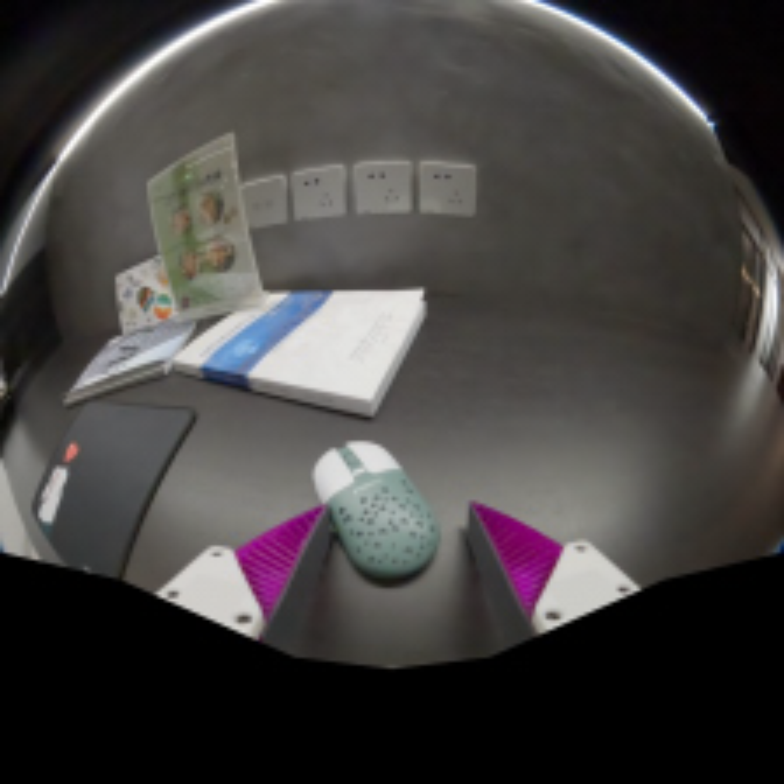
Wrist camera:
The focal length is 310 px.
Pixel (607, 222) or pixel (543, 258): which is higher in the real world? It's pixel (607, 222).
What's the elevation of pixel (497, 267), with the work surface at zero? It's 5.9 cm up.
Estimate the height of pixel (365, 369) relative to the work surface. Its height is 2.4 cm.
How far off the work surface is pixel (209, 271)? It's 9.5 cm up.
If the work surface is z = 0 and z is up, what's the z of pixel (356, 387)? Its height is 2.3 cm.
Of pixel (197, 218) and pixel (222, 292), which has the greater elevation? It's pixel (197, 218).
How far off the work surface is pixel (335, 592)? It's 0.0 cm up.
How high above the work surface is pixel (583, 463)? It's 0.0 cm up.
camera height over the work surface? The camera is at 19.2 cm.
